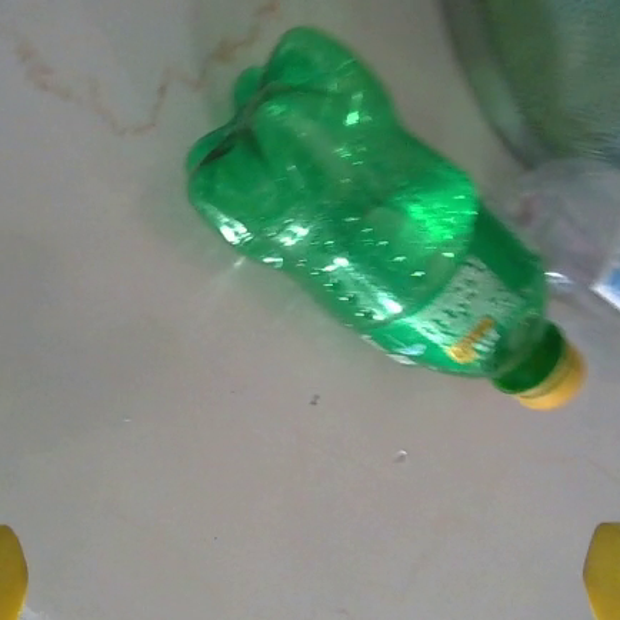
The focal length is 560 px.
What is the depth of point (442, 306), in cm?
15.8
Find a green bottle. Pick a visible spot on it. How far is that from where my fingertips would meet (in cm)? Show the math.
Where the fingertips would meet: at (301, 551), depth ≈ 9.4 cm
Green bottle: at (370, 273), depth ≈ 15.3 cm
Ahead = object depth - fingertip depth = 15.3 - 9.4 = 5.9 cm
Right of the fingertips ≈ 2.0 cm
Down from the fingertips ≈ -5.3 cm
Straight-line distance = sqrt(ahead^2 + right^2 + down^2) = sqrt(5.9^2 + 2.0^2 + (-5.3)^2) = 8.2 cm
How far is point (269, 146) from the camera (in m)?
0.14
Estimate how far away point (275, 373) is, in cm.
20.0
